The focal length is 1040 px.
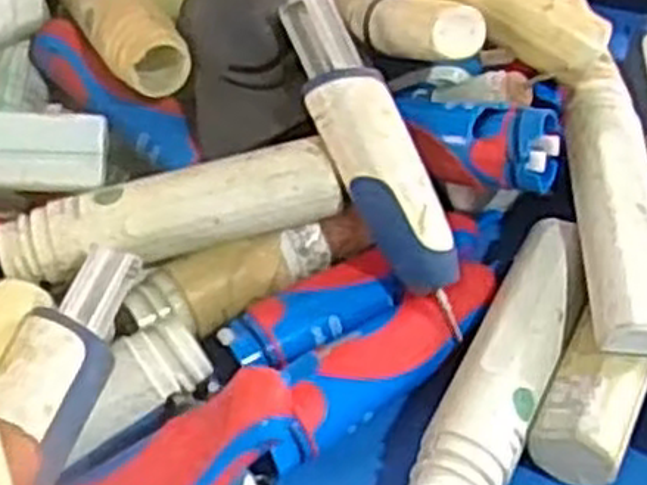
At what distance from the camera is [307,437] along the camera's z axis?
394mm

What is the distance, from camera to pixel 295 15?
1.421 ft

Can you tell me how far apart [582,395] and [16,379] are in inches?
8.06

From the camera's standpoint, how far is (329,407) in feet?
1.34

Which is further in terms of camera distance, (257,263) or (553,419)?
(257,263)

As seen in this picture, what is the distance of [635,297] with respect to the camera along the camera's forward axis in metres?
0.40

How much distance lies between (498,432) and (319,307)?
0.09 meters

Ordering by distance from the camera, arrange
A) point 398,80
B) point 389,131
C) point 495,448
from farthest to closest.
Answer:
point 398,80
point 389,131
point 495,448

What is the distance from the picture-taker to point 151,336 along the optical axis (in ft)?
1.34

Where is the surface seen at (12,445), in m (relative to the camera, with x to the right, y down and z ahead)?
(-0.083, 0.054, 0.282)

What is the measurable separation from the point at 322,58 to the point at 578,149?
0.12 m

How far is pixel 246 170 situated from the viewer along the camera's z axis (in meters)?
0.43

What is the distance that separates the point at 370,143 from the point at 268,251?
0.07 metres

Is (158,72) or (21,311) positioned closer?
(21,311)

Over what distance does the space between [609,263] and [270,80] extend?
0.534 feet

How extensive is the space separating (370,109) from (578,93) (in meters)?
0.11

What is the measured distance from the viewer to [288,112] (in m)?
0.45

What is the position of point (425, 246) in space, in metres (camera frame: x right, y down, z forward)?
(0.041, 0.002, 0.418)

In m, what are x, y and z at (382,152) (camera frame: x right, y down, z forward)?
(0.024, -0.036, 0.419)

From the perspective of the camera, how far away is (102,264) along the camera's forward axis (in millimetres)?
404

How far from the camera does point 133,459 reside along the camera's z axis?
36.9 cm

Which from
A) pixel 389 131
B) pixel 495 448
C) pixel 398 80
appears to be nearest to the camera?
pixel 495 448
